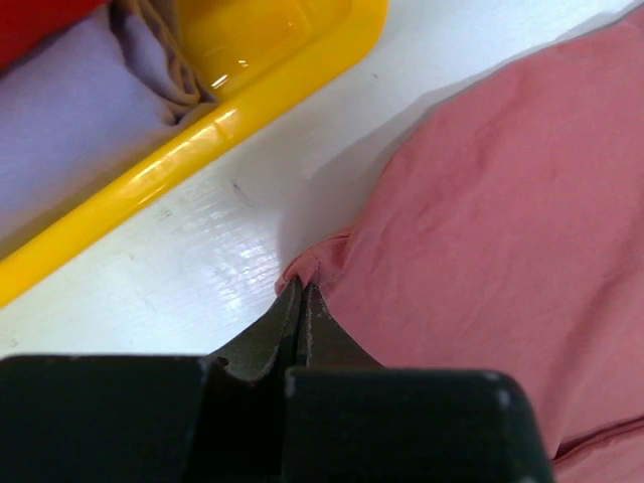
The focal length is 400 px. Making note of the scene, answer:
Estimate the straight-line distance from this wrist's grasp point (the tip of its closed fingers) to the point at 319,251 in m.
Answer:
0.046

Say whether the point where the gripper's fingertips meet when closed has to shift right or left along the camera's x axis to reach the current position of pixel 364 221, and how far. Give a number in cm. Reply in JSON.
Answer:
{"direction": "right", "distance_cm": 2.8}

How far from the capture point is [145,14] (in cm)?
12.9

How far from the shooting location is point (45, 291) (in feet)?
0.637

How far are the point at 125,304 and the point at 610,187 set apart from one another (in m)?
0.262

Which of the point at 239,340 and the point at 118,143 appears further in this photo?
the point at 118,143

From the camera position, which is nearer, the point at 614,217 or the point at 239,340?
the point at 239,340

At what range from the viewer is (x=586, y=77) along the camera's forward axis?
0.185m

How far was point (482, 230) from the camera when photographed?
206mm

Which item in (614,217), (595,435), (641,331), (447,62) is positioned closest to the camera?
(447,62)

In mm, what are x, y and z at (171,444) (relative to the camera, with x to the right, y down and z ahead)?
(-11, 15, 30)

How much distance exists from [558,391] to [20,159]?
11.57 inches

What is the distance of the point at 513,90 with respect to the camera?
0.601 feet

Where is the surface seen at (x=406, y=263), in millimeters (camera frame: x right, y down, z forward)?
(45, 10, 206)

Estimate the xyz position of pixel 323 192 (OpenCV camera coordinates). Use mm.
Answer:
(1, -25, 192)

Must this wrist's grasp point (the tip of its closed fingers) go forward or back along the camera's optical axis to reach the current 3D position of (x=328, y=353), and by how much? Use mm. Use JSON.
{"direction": "back", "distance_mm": 68}

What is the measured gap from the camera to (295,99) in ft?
0.391

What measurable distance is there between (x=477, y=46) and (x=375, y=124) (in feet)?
0.186

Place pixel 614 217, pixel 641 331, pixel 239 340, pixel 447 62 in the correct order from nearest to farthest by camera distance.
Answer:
pixel 239 340 < pixel 447 62 < pixel 614 217 < pixel 641 331

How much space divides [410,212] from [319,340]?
0.405 feet

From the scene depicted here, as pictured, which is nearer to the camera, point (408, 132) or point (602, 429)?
point (408, 132)

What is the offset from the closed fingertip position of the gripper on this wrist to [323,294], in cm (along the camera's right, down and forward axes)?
(0.7, 0.8, 5.1)

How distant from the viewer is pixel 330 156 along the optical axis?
0.612ft

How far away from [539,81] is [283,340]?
0.176 m

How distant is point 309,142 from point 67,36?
0.333 feet

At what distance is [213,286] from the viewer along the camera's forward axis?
20.3 centimetres

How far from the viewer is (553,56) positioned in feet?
0.590
